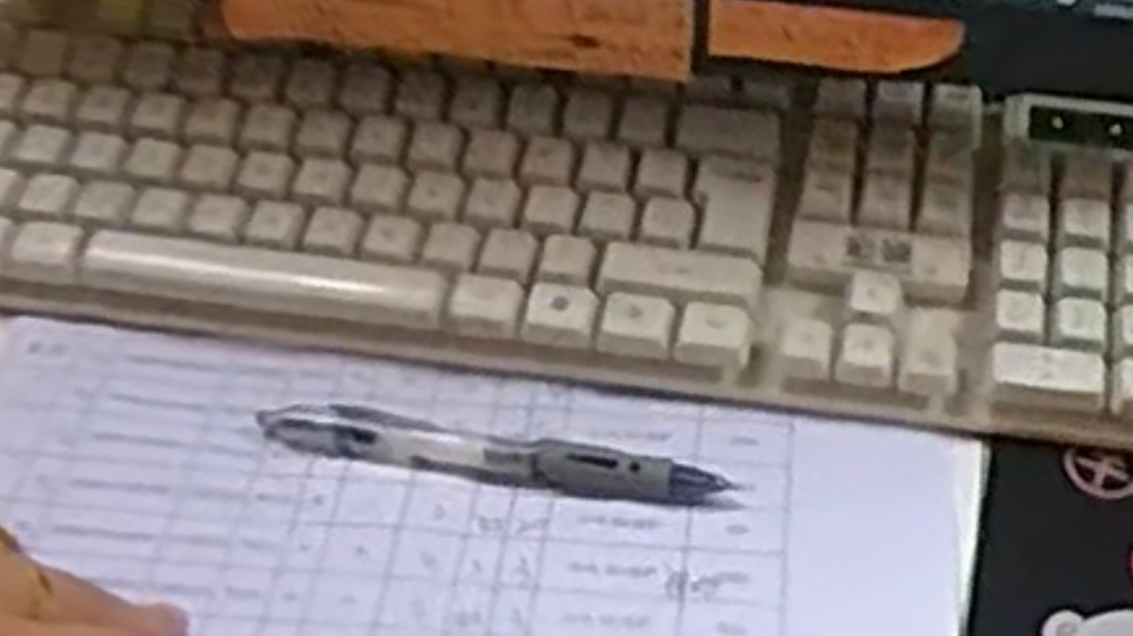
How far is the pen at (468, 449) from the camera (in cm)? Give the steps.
Edges: (256, 412), (733, 491)
True size parallel to the image plane ≈ 14.3 cm
Size in pixels = √((733 - 256)² + (491 - 412)²) = 483 px
Focal length ≈ 1620 px
Distance = focal length × true size / size in pixels = 1620 × 14.3 / 483 = 48.0 cm
